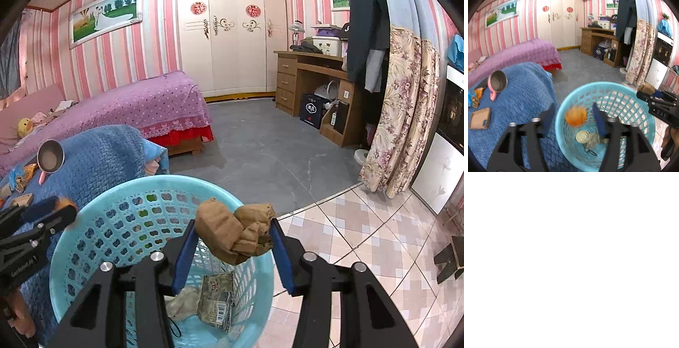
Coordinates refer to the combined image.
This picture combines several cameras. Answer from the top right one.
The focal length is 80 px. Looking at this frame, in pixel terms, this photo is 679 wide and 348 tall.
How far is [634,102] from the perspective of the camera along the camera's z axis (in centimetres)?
19.9

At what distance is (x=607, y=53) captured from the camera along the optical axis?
1.56m

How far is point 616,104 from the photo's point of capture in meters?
0.26

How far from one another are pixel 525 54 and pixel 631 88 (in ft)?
4.76

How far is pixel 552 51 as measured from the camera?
92.2 cm

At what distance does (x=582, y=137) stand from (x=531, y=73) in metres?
0.34

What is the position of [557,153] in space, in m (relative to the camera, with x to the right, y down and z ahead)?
(-0.027, 0.115, 0.098)

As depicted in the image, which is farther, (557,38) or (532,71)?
(557,38)

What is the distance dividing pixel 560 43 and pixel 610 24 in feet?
5.07

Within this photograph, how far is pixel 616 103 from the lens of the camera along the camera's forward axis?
0.839 ft

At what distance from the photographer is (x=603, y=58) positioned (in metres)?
1.69

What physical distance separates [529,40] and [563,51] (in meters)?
1.04

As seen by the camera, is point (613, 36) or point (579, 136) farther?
point (613, 36)

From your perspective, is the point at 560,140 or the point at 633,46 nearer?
the point at 560,140

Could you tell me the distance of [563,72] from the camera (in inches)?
50.98

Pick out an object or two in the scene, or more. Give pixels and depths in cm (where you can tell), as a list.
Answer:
- blue knitted blanket (523, 92): 20.1 cm
- basket (633, 98): 20.3 cm
- round cream-coloured lid (582, 136): 29.5 cm
- tan phone case (480, 118)

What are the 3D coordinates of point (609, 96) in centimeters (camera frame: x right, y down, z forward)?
(12.3, 4.0, 25.4)

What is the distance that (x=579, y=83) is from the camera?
1.08m
